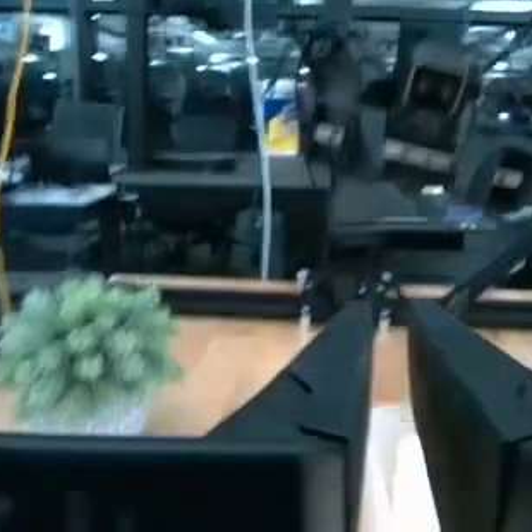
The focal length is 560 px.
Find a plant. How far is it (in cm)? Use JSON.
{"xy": [83, 359], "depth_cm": 41.7}
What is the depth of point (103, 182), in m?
2.53
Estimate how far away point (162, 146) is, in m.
1.34
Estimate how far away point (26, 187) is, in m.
2.40
